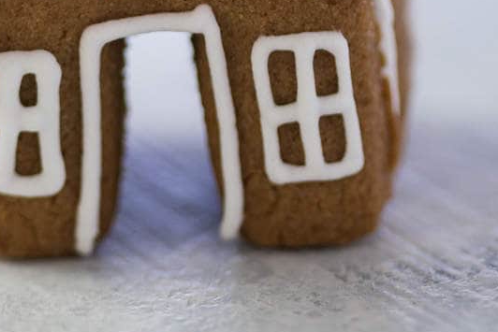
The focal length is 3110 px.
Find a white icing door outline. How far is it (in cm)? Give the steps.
Position in the image: (95, 114)
Opposite edges: (92, 252), (168, 15)
Span in the image = sqrt((168 - 92)^2 + (252 - 15)^2) = 249 px
Physical span ≈ 2.3 cm
Depth = focal length * physical span / span in the image = 3110 * 2.3 / 249 = 28.7 cm
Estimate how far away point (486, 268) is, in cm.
29.4
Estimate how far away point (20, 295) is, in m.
0.292
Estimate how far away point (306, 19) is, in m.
0.290
